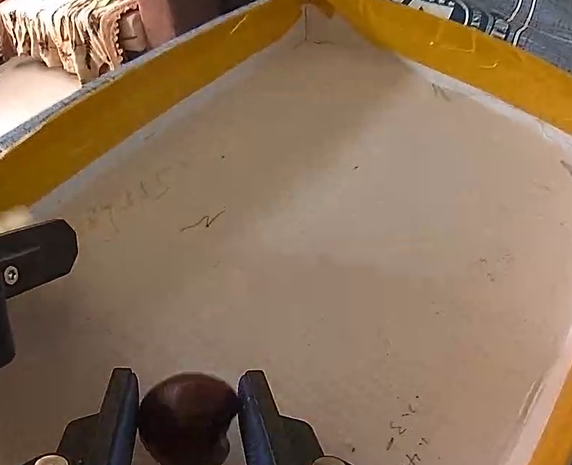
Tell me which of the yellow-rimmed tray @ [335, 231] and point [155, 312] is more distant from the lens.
The yellow-rimmed tray @ [335, 231]
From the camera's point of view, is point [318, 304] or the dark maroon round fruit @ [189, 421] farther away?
Point [318, 304]
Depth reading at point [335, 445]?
5.0 inches
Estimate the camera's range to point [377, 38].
10.7 inches
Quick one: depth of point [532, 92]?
8.7 inches
